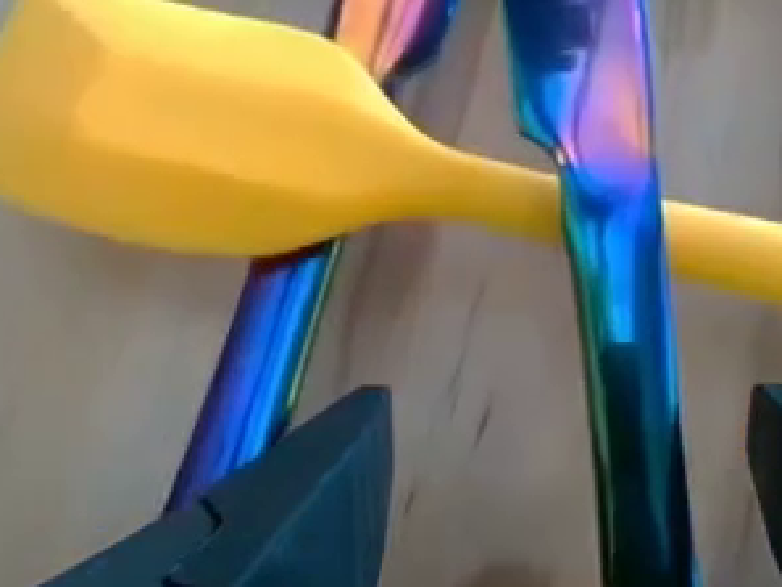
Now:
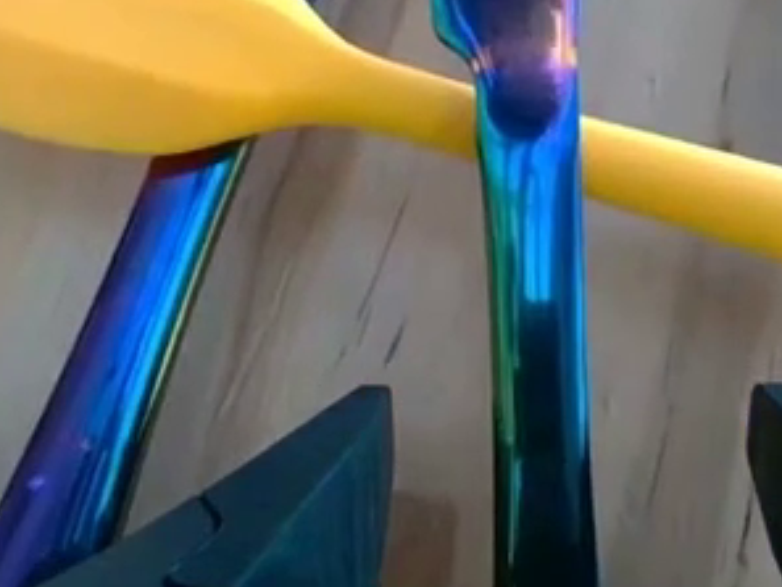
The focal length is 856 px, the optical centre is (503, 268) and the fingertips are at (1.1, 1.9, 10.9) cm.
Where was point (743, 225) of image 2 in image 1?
out of view
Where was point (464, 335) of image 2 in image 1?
[553, 406]
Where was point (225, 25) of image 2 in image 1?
[313, 127]
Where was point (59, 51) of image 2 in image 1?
[163, 164]
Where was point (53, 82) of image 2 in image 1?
[153, 190]
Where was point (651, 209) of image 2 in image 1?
[720, 281]
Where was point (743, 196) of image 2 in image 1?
out of view
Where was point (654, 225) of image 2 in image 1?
[724, 297]
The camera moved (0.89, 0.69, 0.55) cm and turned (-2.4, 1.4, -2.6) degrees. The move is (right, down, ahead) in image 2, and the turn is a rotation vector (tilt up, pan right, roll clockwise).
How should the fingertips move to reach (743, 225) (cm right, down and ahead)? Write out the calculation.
In image 1: out of view, so can't triangulate
Depth by eye ≈ 11.2 cm
Right of the camera = (x − centre x) × depth ÷ focal length = (743 − 503) × 11.2 ÷ 856 = 3.1 cm
Down from the camera = (y − centre y) × depth ÷ focal length = (225 − 268) × 11.2 ÷ 856 = -0.6 cm
From the fingertips = (right, down, depth) − fingertips = (3.1, -0.6, 11.2) − (1.1, 1.9, 10.9) = (2.0, -2.5, 0.3) cm
Between the fingers? no
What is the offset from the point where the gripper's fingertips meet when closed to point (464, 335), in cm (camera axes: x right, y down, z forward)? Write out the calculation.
In image 1: (553, 406)
Lens distortion: small
Corrected for the turn = (553, 406) rotated by (2.4, -1.4, 2.6) degrees = (526, 371)
Disparity in x = 526 − 464 = 62 px
Pixels from centre = 526 − 503 = 23 px
Depth = (focal length × move right − pixels from centre × move ahead) ÷ disparity = (856 × 0.89 − 23 × 0.55) ÷ 62 = (761.84 − 12.65) ÷ 62 = 749.19 ÷ 62 = 12.1 cm
Right of the camera = (x − centre x) × depth ÷ focal length = (464 − 503) × 12.1 ÷ 856 = -0.6 cm
Down from the camera = (y − centre y) × depth ÷ focal length = (335 − 268) × 12.1 ÷ 856 = 0.9 cm
From the fingertips = (right, down, depth) − fingertips = (-0.6, 0.9, 12.1) − (1.1, 1.9, 10.9) = (-1.7, -1.0, 1.2) cm
Between the fingers? maybe
